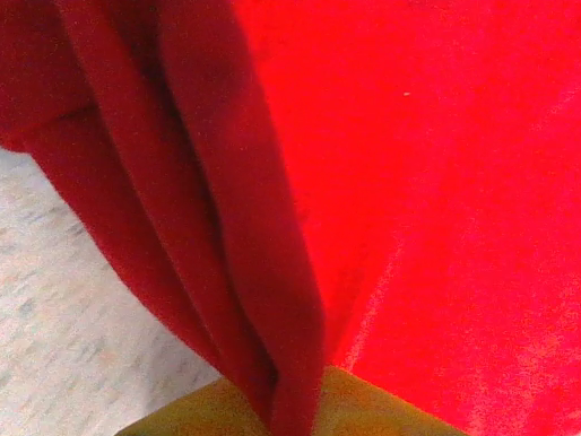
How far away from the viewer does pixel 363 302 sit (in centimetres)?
16.4

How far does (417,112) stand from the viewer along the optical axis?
164mm

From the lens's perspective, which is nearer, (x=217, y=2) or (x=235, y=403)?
(x=235, y=403)

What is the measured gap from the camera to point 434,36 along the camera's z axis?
16.1 cm

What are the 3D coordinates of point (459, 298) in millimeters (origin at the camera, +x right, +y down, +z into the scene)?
(73, 35, 189)

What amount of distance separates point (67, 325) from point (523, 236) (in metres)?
0.188

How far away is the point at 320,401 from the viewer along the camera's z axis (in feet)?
0.240

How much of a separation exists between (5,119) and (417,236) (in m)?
0.145

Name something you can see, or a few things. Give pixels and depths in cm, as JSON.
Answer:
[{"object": "folded red t-shirt", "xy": [432, 186], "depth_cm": 17.3}]

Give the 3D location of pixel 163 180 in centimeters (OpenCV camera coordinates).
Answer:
(-3.6, -1.1, 12.4)

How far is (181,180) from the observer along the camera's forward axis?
0.414ft

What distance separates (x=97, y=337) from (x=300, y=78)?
10.9cm

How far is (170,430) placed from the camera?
64 mm

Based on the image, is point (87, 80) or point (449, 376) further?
point (449, 376)

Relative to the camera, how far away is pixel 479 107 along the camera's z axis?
17.7 centimetres

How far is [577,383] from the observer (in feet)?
0.744

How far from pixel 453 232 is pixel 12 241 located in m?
0.161

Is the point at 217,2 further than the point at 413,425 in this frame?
Yes
